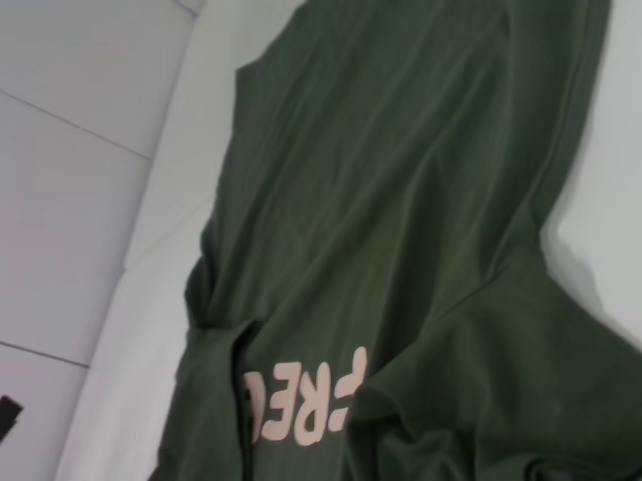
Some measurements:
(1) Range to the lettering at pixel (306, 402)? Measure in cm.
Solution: 40.5 centimetres
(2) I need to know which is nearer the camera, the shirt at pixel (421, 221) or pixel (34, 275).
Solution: the shirt at pixel (421, 221)
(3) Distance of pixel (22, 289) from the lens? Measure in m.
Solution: 0.964 metres
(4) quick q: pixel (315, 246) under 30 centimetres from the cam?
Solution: no
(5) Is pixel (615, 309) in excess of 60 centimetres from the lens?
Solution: no
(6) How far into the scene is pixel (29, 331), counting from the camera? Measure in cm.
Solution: 95.4 centimetres
